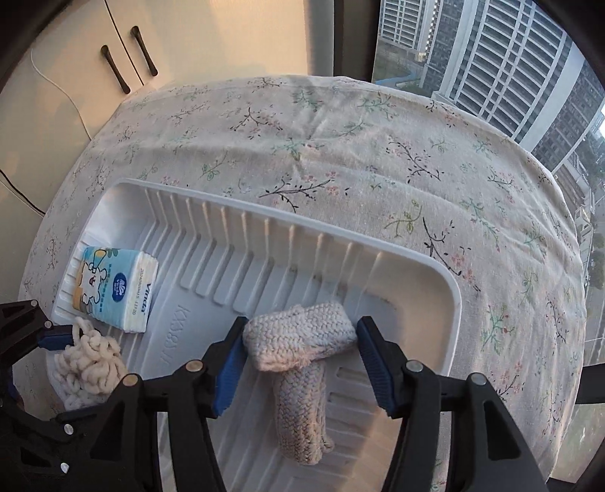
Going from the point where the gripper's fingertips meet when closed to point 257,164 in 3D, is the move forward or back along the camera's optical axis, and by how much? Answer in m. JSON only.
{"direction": "forward", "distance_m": 0.040}

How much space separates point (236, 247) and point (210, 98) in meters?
0.227

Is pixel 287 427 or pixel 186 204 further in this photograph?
pixel 186 204

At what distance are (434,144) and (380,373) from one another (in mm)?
207

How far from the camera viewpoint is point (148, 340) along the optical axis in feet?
0.417

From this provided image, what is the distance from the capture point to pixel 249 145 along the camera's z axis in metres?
0.177

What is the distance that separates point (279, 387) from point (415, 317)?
3.27 inches

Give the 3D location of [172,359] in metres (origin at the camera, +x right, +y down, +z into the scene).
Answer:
(-0.084, 0.062, 0.123)

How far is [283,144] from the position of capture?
0.578ft

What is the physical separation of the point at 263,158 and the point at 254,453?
0.208 meters

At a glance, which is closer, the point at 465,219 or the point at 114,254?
the point at 114,254

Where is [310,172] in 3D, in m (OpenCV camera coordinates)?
(0.005, -0.068, 0.164)

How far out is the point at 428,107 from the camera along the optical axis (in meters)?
0.190

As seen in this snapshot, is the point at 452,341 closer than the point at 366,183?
Yes

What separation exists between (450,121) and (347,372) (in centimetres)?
27.2

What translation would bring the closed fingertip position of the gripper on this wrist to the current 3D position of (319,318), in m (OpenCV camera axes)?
(0.006, -0.011, -0.024)

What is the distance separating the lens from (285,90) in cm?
21.4

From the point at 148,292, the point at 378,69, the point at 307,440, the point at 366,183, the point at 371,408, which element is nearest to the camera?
the point at 307,440

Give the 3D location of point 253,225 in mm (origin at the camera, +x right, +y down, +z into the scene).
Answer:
(-28, -21, 127)

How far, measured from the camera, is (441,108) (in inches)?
7.42

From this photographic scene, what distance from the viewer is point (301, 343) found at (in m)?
0.100

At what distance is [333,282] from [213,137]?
176 millimetres

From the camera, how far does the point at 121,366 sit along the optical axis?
0.112 m

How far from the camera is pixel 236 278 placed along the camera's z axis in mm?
140

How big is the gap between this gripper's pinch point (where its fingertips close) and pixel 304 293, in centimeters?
1.9

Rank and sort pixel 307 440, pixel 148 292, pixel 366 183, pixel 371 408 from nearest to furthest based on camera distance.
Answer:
pixel 307 440
pixel 371 408
pixel 148 292
pixel 366 183

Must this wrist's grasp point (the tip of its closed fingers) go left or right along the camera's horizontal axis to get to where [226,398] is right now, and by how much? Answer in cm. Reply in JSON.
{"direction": "left", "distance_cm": 3.0}
